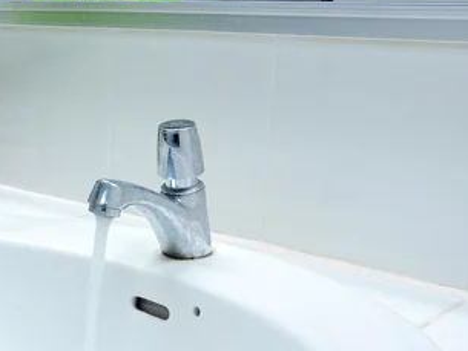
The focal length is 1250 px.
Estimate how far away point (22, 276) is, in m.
1.127
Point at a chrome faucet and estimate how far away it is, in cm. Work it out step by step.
Position in the image: (172, 196)
Edge pixels: (166, 123), (169, 256)
Span in pixels = sqrt((169 - 166)^2 + (256 - 123)^2) = 133 px
Real span: about 11.0 cm
Depth = focal length * real span / span in pixels = 1250 * 11.0 / 133 = 103.4 cm
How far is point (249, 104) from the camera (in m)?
1.148
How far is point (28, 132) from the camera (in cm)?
135.5
